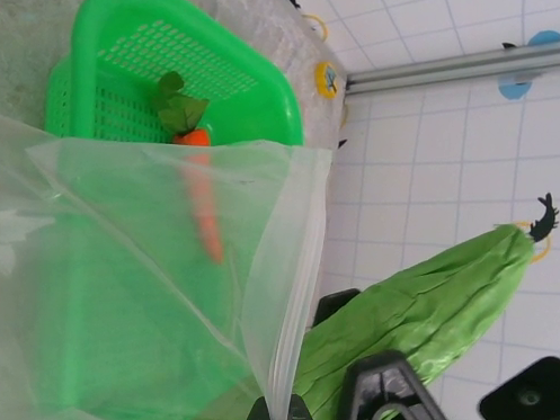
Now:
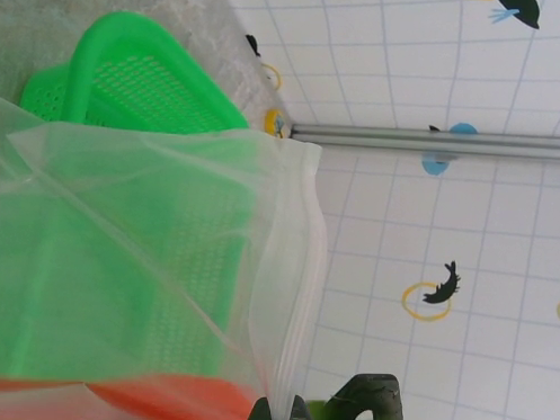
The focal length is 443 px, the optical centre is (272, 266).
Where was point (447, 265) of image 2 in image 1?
[542, 198]
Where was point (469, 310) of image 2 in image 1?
out of view
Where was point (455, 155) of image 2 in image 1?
[539, 71]
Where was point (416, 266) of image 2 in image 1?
[503, 205]
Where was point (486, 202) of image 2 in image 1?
out of view
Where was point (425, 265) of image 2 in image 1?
[514, 202]
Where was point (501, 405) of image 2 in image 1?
out of view
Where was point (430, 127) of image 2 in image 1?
[505, 45]
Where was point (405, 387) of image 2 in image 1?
[504, 339]
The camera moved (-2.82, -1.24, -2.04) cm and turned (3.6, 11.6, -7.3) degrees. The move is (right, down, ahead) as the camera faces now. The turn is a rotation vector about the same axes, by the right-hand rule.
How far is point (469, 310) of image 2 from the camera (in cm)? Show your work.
Match in image 1: out of view, so can't triangulate
Depth by eye ≈ 73.8 cm
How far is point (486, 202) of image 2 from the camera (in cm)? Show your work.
Match in image 1: out of view, so can't triangulate
Depth by eye ≈ 76.8 cm
